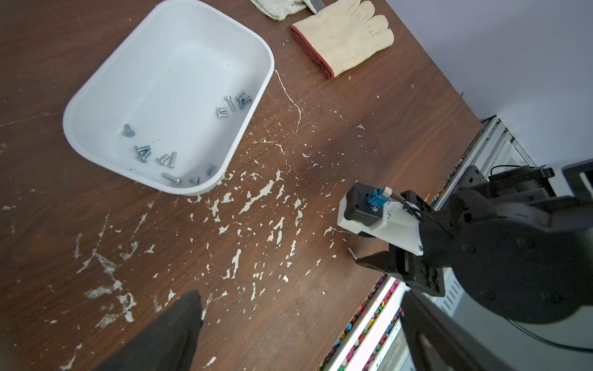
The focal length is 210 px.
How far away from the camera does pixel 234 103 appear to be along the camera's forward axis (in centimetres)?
33.4

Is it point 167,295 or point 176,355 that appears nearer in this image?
point 176,355

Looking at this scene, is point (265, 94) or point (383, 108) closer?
point (265, 94)

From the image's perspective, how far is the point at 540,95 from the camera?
486mm

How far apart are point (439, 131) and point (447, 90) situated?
0.135m

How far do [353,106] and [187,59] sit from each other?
30.1cm

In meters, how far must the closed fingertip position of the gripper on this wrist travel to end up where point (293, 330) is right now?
0.228

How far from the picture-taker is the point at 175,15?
0.296 metres

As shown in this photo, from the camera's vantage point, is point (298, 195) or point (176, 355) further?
point (298, 195)

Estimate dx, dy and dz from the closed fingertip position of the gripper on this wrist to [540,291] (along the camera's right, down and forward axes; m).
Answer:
(0.147, 0.011, 0.031)

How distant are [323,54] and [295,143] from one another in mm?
180

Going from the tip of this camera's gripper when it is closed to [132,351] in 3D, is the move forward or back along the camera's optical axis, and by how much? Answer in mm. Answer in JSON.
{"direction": "back", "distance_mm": 34}

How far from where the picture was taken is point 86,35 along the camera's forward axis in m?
0.291

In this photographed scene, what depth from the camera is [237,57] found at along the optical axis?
0.337 metres

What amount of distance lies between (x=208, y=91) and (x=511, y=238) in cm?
37.6

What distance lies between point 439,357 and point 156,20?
0.392 metres

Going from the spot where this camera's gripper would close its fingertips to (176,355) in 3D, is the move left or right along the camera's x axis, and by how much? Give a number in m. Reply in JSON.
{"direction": "left", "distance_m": 0.047}

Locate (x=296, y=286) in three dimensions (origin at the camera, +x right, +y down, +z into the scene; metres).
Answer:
(-0.003, 0.137, 0.295)

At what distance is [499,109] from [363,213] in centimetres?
61.0

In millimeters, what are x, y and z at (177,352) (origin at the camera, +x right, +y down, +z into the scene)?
(-46, 61, 79)

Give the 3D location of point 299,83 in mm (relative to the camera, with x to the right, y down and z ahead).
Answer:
(1, -173, 388)

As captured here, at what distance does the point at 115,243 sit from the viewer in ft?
0.797

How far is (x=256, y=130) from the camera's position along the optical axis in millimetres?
337

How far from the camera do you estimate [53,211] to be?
233 mm

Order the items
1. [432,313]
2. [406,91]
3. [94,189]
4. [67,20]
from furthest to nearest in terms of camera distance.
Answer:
[406,91] > [67,20] > [94,189] > [432,313]

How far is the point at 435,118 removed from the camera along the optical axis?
491 mm

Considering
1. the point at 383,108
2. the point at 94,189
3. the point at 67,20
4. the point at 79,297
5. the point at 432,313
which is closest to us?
the point at 432,313
